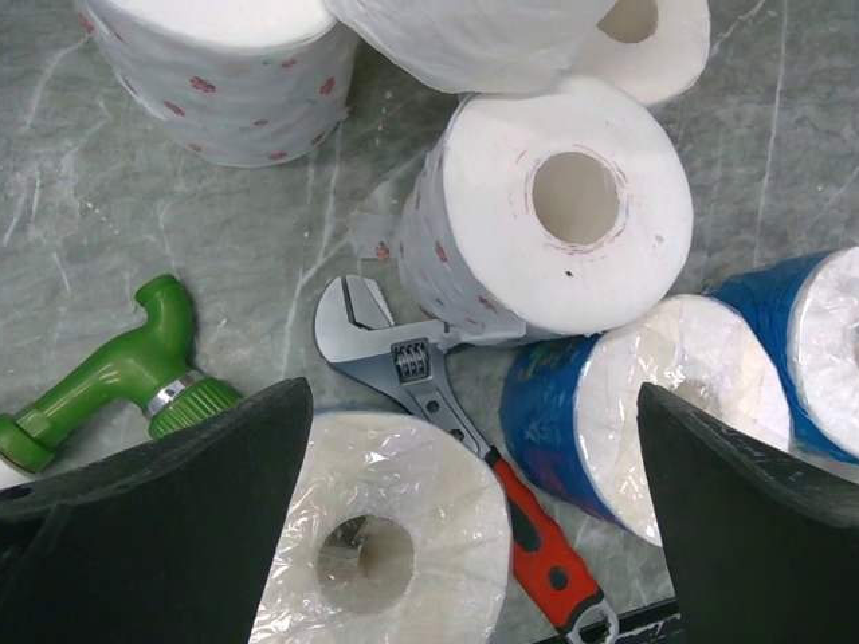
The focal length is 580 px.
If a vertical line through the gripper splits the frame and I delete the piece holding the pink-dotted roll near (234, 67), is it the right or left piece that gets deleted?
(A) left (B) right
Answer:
A
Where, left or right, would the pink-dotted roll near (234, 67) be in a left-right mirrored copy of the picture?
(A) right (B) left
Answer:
A
